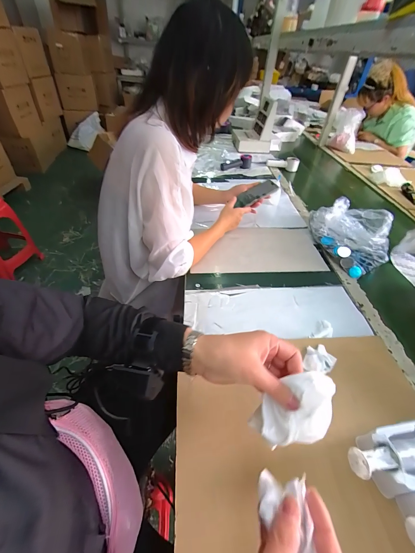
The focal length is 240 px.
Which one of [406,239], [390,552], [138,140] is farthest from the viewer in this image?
[406,239]

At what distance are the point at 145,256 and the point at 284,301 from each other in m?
0.359

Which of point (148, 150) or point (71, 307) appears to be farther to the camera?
point (148, 150)

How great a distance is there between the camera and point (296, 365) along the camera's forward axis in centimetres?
30.6

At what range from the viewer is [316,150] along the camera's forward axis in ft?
5.027

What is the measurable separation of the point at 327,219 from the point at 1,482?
83.9cm

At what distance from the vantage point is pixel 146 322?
33.5 cm

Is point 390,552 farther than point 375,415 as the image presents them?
No

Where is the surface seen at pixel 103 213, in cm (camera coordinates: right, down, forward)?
(-25.6, -15.6, 59.5)

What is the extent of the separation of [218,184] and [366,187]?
2.634ft

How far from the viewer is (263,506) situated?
0.216 m

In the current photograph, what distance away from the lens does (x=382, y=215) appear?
2.236ft

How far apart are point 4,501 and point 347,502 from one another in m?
0.376

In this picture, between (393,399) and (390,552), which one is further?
(393,399)

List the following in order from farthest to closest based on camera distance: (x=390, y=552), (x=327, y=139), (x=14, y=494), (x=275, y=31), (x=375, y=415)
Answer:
(x=327, y=139)
(x=275, y=31)
(x=375, y=415)
(x=390, y=552)
(x=14, y=494)

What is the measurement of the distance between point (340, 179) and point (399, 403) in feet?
4.860

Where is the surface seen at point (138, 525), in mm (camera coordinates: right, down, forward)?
(-102, 367, 358)

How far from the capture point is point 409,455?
307 millimetres

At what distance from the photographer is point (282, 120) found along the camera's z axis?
1721 millimetres

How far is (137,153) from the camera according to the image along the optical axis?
0.509 meters

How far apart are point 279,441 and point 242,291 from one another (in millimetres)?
357

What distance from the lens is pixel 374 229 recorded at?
2.294 feet

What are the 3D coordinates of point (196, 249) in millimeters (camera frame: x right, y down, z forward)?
(-29, -71, 648)
